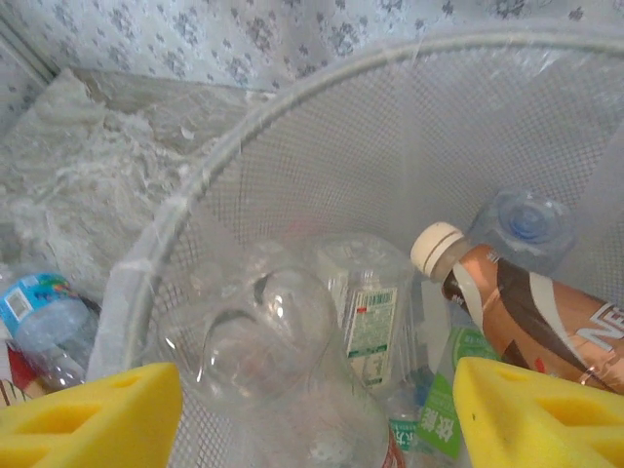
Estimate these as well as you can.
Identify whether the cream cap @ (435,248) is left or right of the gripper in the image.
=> Going by the photo, right.
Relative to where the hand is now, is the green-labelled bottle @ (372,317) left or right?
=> Right.
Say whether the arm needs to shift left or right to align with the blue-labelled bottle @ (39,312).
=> Left, as far as I can tell.
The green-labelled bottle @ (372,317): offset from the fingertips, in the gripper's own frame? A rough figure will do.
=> The gripper should go 31 millimetres right, 56 millimetres down and 97 millimetres forward.
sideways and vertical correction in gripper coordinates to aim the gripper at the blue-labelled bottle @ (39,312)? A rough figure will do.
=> Aligning the claw with the blue-labelled bottle @ (39,312) in gripper coordinates takes 282 millimetres left and 166 millimetres down.
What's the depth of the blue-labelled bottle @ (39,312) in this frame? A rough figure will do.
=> Depth: 388 millimetres.
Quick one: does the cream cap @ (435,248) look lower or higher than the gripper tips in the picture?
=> The cream cap @ (435,248) is higher in the picture.
